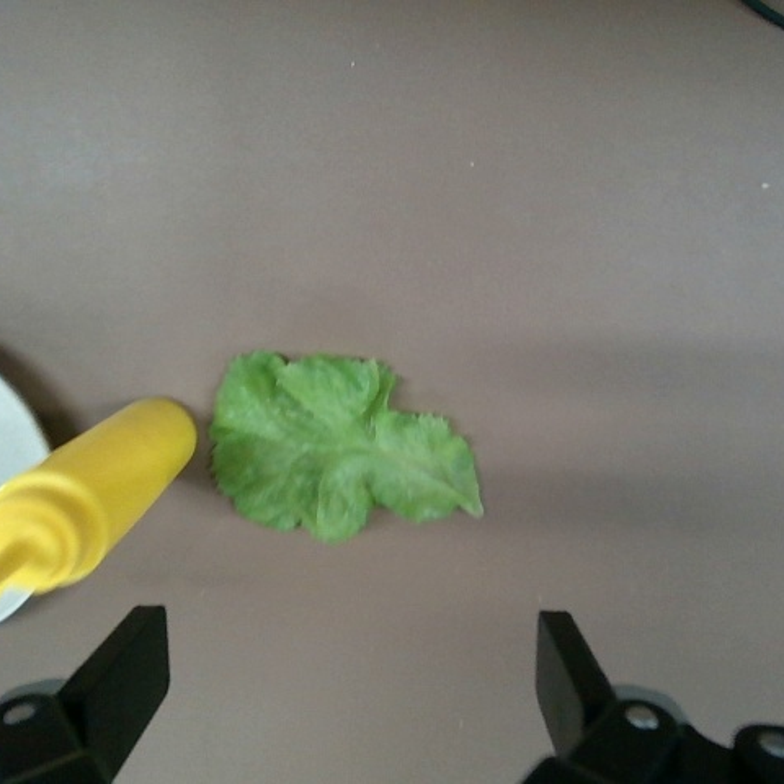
If the green lettuce leaf should be pushed away from the yellow squeeze bottle @ (48, 526), do the fingers go on its left or right side in the camera image?
left
Interpolating halfway from the yellow squeeze bottle @ (48, 526) toward the green lettuce leaf, is the new point to the right or left of where you started?
right
Which fits the blank to make this false, closer to or farther from: 'the yellow squeeze bottle @ (48, 526) is ___ the camera than the green lettuce leaf'?
farther from
